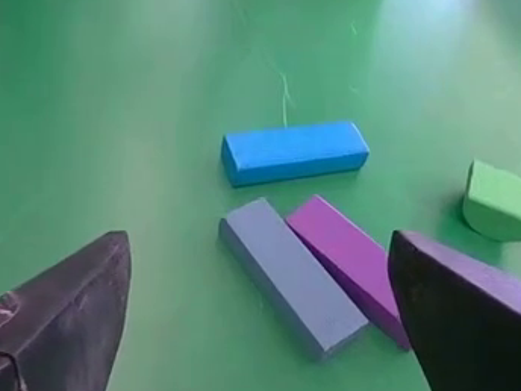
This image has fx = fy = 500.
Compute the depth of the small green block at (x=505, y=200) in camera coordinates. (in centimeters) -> It's roughly 24.1 cm from the lens.
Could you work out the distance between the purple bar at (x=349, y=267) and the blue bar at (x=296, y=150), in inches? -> It's about 2.8 in.
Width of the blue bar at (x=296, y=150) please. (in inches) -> It measures about 1.1 in.
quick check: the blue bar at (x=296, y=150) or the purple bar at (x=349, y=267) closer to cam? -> It's the purple bar.
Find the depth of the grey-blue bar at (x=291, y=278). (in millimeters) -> I'd say 206 mm.
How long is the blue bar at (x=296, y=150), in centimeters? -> around 7.7 cm
